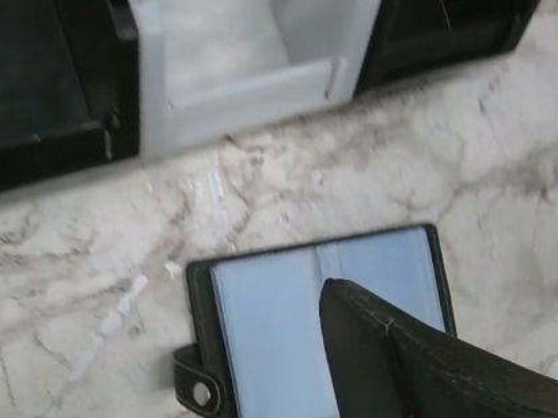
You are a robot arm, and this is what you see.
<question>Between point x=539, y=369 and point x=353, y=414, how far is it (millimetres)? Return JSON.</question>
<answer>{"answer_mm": 316}</answer>
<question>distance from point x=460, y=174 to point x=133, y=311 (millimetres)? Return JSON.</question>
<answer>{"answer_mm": 224}</answer>
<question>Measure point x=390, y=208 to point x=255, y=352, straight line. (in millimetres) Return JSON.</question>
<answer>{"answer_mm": 123}</answer>
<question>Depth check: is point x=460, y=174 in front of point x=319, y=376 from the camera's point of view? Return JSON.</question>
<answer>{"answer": false}</answer>
